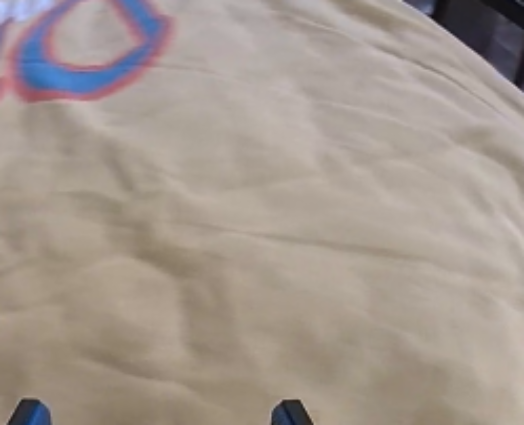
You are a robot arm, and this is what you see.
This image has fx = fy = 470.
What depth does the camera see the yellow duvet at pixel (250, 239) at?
That's 19.2 cm.
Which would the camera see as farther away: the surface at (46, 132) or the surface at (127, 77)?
It would be the surface at (127, 77).
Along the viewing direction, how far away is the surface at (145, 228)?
Somewhere near 19.4 cm.
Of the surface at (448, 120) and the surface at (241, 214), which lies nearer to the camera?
The surface at (241, 214) is nearer.
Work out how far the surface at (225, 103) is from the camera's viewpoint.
I'd say 26.0 cm.
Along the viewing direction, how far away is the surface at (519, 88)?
That's 128.2 cm.
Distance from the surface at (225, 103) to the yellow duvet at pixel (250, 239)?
That's roughly 10.1 cm.
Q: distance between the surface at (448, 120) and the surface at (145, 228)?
It comes to 18.7 cm.
